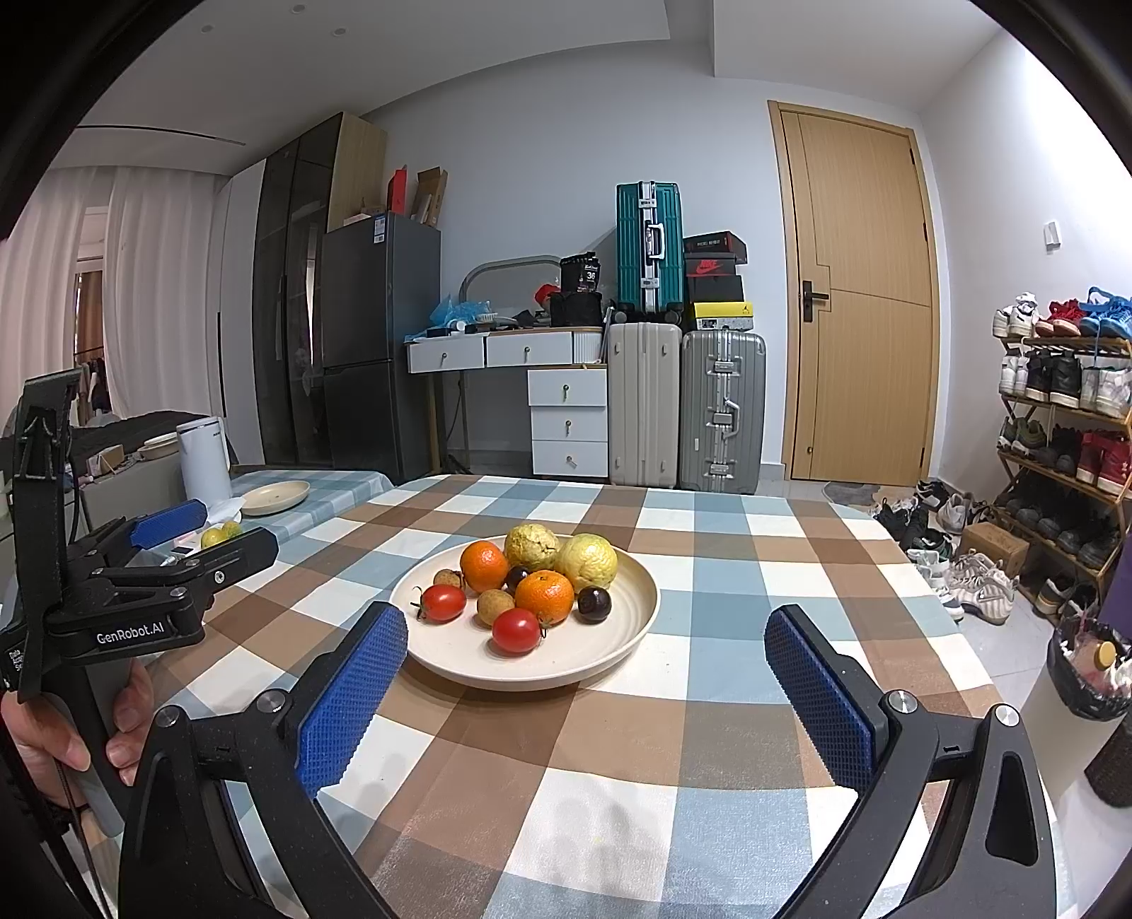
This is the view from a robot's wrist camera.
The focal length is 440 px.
> Distance of the red tomato at 516,630 from the lens? Give it in cm. Answer in JSON.
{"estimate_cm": 26.4}
> Distance of the cream plate at 575,649 from the lens? Give it in cm. Answer in JSON.
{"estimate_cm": 27.8}
> Give your best guess for how wide the red tomato at 516,630 is. Give it in cm. Answer in JSON.
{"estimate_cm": 3.0}
